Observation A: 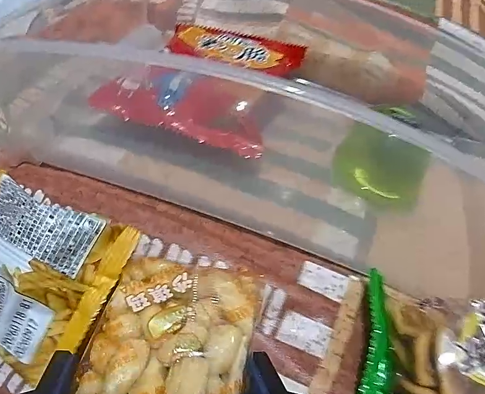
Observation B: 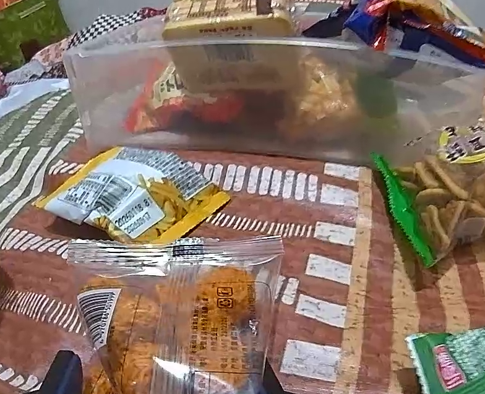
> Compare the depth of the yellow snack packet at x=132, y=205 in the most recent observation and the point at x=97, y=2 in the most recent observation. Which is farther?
the point at x=97, y=2 in the most recent observation
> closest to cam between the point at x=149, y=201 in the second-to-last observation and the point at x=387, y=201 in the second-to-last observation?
the point at x=387, y=201 in the second-to-last observation
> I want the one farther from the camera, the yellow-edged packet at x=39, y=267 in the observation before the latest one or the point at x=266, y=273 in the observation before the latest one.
the point at x=266, y=273 in the observation before the latest one
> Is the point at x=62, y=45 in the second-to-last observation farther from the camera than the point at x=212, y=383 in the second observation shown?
yes
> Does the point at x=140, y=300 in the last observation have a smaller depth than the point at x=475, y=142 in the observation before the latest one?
yes
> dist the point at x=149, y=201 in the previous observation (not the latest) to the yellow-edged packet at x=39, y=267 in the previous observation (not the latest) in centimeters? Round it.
6 centimetres
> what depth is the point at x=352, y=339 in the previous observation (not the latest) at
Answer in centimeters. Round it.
14 centimetres
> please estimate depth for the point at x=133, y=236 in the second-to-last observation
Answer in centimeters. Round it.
13 centimetres
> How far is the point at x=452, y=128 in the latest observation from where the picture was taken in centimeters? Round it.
17 centimetres
